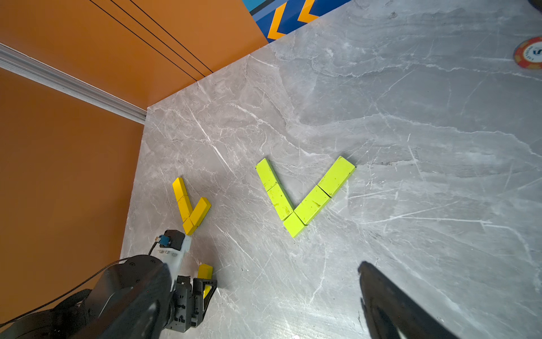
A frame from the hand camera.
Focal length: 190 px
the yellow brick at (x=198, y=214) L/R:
left
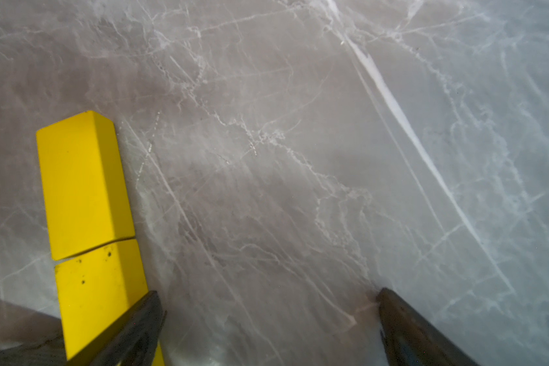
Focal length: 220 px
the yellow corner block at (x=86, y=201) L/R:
left
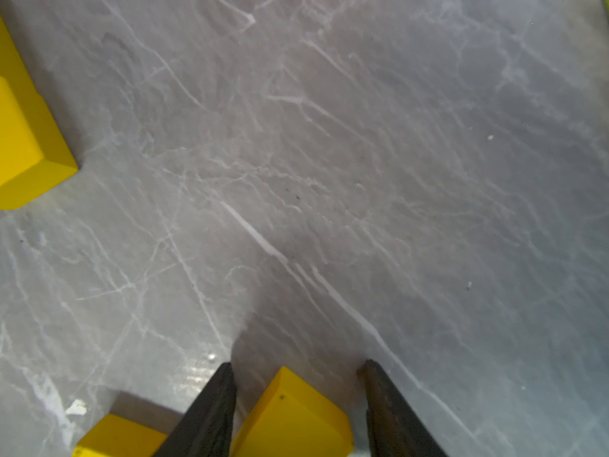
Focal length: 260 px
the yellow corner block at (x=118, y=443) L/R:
left
